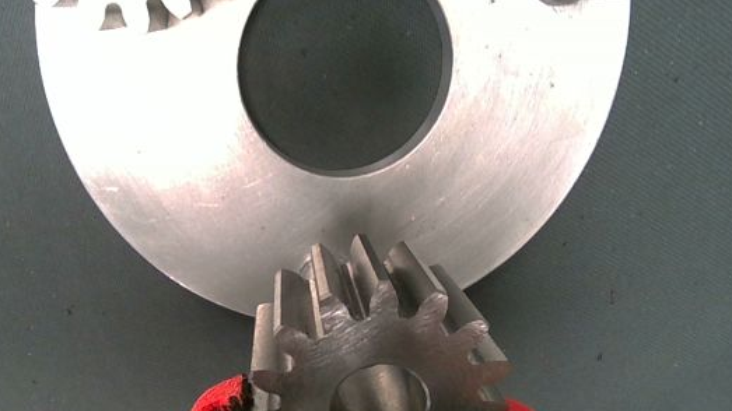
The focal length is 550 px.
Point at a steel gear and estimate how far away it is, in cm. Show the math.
Location: (377, 362)
Edges: (252, 361), (492, 386)
Apparent span = sqrt((492 - 252)^2 + (386 - 361)^2) = 241 px
Real span: about 3.7 cm
Depth = focal length * real span / apparent span = 550 * 3.7 / 241 = 8.4 cm
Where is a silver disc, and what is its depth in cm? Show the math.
Location: (168, 153)
Edges: (65, 146), (619, 74)
Apparent span = sqrt((619 - 65)^2 + (146 - 74)^2) = 559 px
Real span: about 13.4 cm
Depth = focal length * real span / apparent span = 550 * 13.4 / 559 = 13.2 cm
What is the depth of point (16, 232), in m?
0.14
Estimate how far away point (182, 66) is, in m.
0.12
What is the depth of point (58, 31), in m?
0.12
